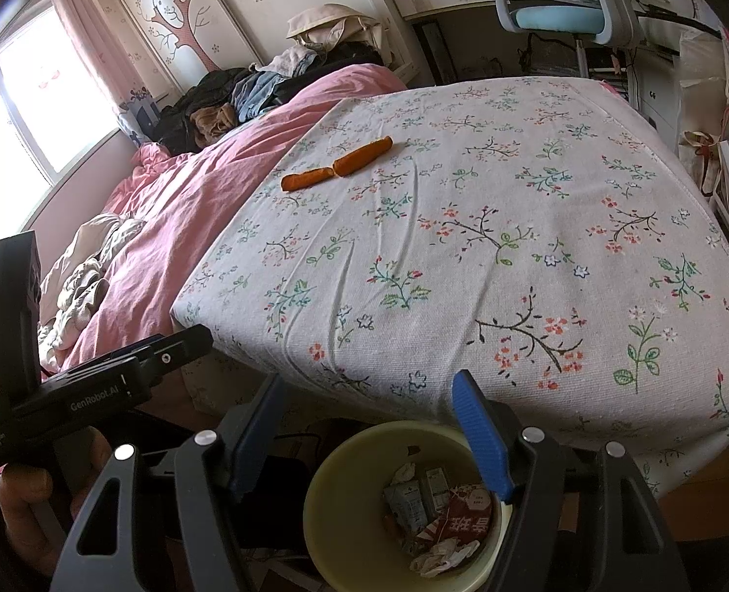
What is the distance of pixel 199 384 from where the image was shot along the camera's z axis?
314 millimetres

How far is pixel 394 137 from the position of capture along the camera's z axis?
1.095 feet

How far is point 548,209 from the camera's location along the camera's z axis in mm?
166

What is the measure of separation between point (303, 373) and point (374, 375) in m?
0.06

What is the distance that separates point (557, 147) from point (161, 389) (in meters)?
0.49

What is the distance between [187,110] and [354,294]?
1451 millimetres

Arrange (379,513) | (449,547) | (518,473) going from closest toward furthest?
(518,473), (449,547), (379,513)

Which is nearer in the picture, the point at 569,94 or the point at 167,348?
the point at 167,348

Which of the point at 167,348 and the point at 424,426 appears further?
the point at 424,426

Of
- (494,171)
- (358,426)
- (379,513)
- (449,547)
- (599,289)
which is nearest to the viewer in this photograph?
(599,289)

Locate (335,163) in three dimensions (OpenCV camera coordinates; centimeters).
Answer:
(-3.2, -14.3, 30.2)

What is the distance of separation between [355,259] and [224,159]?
1.460 feet

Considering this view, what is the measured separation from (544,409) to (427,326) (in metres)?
0.07

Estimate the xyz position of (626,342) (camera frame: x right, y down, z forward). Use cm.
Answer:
(11.8, 2.0, 9.6)

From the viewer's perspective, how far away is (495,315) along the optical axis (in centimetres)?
13.8

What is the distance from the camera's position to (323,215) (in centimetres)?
27.1

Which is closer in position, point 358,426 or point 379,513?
point 379,513

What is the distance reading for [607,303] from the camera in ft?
0.37

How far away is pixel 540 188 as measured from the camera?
0.599 feet

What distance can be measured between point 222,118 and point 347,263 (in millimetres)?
1158

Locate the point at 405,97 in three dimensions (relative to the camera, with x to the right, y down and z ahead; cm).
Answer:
(6.7, -33.2, 42.1)

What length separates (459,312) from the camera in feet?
0.48

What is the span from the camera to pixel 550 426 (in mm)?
106
